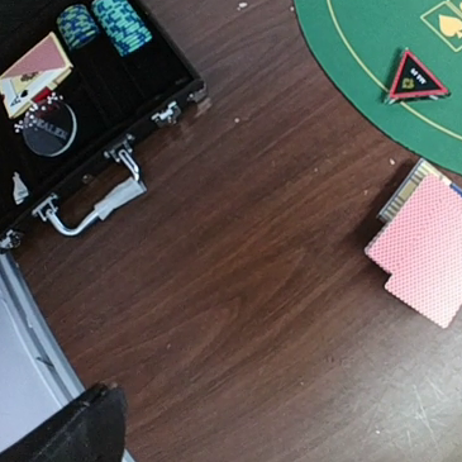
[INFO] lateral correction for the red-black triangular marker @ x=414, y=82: Right.
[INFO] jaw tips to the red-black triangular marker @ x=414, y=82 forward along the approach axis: 34 centimeters.
